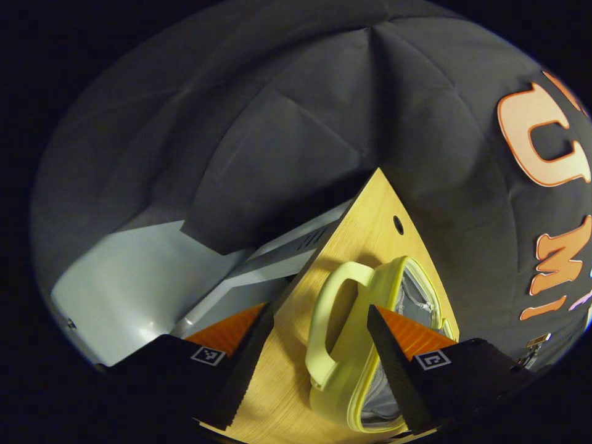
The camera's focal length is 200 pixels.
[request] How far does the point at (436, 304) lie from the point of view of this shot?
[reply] The estimated depth of the point at (436, 304) from the camera is 267mm.
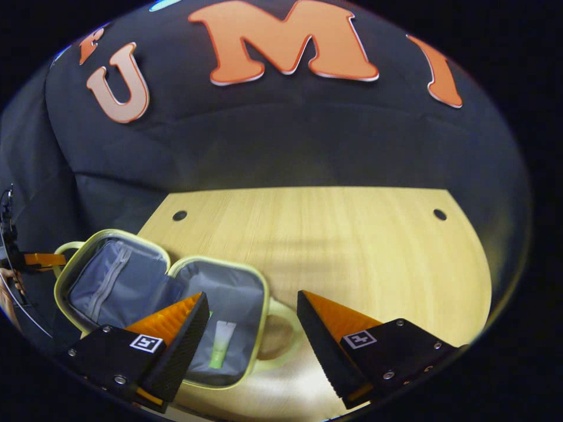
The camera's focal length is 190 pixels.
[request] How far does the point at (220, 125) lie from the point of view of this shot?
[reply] The estimated depth of the point at (220, 125) from the camera is 421mm.
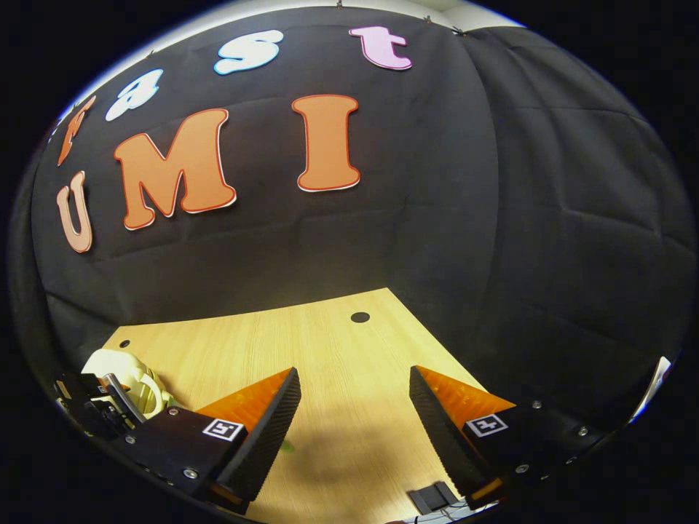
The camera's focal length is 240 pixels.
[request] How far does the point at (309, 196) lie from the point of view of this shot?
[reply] The estimated depth of the point at (309, 196) from the camera is 571mm.
